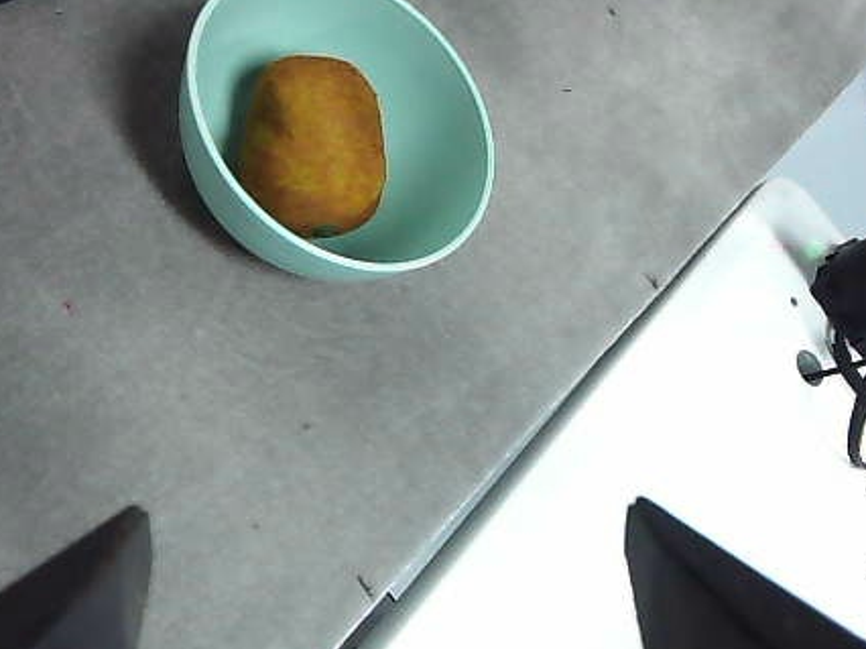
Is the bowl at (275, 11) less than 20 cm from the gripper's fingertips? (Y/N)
N
